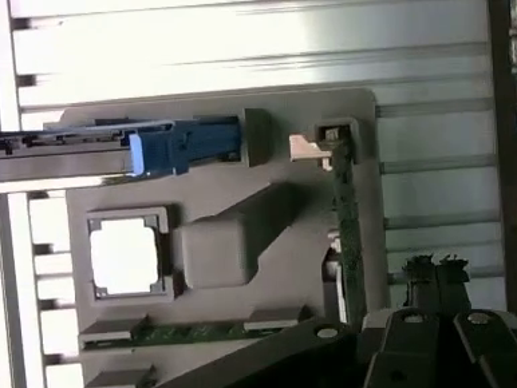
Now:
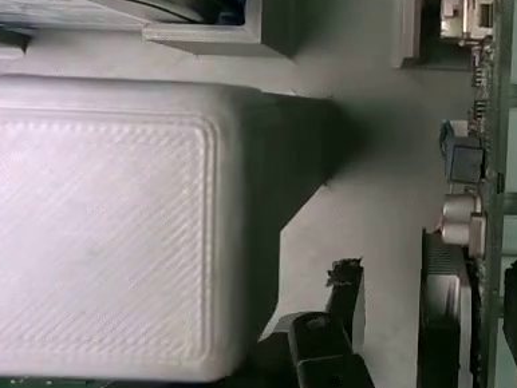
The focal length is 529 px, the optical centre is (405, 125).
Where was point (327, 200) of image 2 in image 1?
[292, 232]
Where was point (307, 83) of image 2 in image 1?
[275, 174]
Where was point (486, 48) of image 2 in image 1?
[334, 172]
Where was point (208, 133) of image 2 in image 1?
[237, 230]
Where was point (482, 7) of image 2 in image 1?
[329, 158]
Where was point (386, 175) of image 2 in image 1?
[321, 216]
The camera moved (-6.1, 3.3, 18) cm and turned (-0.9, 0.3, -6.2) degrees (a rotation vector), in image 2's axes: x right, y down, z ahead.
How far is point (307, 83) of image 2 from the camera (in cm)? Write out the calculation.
Same point in image 1: (275, 174)
Lens distortion: small
Without the rotation = (275, 174) rotated by (0.9, -0.3, 6.2) degrees = (268, 151)
Parallax in y = 151 - 83 = 68 px
Pixels from centre = 151 - 125 = 26 px
Depth = (focal length · move down - pixels from centre · move ahead) / parallax = (529 · 3.3 - 26 · 18) / 68 = (1745.7 - 468) / 68 = 1277.7 / 68 = 18.8 cm
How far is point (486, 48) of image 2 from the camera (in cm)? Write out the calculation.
Same point in image 1: (334, 172)
Lens distortion: small
Without the rotation = (334, 172) rotated by (0.9, -0.3, 6.2) degrees = (327, 156)
Parallax in x = 327 - 486 = -159 px
Pixels from centre = 327 - 405 = -78 px
Depth = (focal length · move right - pixels from centre · move ahead) / parallax = (529 · (-6.1) - (-78) · 18) / (-159) = (-3226.9 - (-1404)) / (-159) = -1822.9 / (-159) = 11.5 cm
